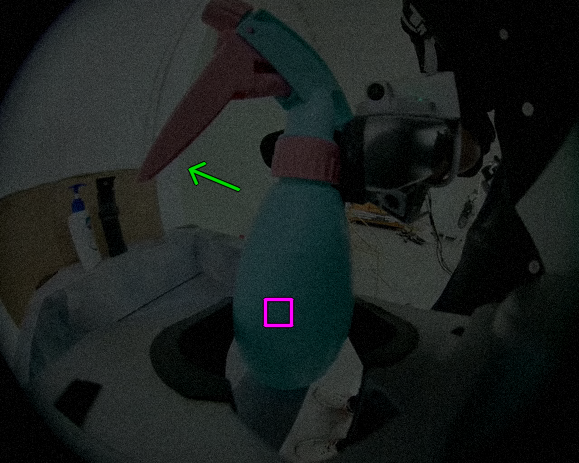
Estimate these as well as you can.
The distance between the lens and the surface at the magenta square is 2.0 inches.
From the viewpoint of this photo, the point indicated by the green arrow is 22.5 inches away.
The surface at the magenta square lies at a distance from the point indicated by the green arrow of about 31.5 inches.
